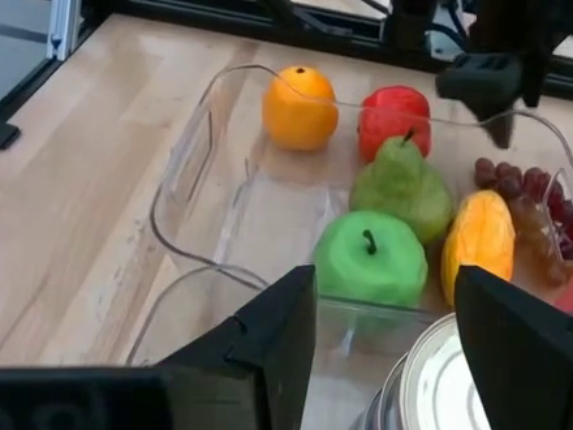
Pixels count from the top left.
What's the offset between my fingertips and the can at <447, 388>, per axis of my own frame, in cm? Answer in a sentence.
The end effector reaches the can at <447, 388> with its fingertips after moving 2.9 cm to the right, 6.8 cm down and 3.3 cm forward.
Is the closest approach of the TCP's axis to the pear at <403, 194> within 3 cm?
Nope.
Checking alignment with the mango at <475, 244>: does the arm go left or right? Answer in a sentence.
The mango at <475, 244> is positioned to the gripper's right.
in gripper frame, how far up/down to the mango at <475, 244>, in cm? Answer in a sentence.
For the arm to point straight at the mango at <475, 244>, its up/down shift in the gripper's frame is 7.3 cm down.
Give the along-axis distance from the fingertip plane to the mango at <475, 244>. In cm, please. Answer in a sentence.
The approach-axis offset between the TCP and the mango at <475, 244> is 17.3 cm.
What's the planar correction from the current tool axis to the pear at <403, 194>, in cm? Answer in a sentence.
Aligning the claw with the pear at <403, 194> in the tool frame takes 3.0 cm to the right and 4.0 cm down.
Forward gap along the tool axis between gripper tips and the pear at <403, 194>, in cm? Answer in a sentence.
Along the tool axis, the pear at <403, 194> sits beyond the tool tip by 18.4 cm.
